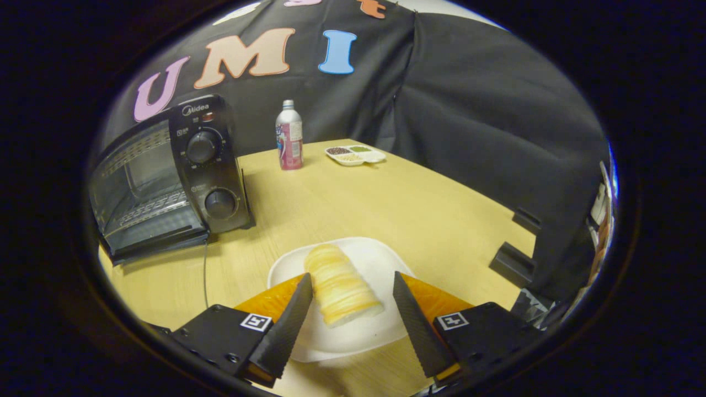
Compute the norm of the vector from the point at (x=299, y=105) to the point at (x=490, y=253). Answer in centimetres.
76.9 cm
Compute the norm of the vector from the point at (x=307, y=189) to the point at (x=347, y=266). Answer in centimetres.
22.2 cm
Compute the norm of the vector from the point at (x=329, y=278) to the point at (x=223, y=153). Answer in centimetres.
17.9 cm
What's the z-distance of the point at (x=329, y=278) from the camera (centimetres)?
14.8 cm
How far is the point at (x=490, y=253) from where the picture was taken (centimetres)?
20.8 cm
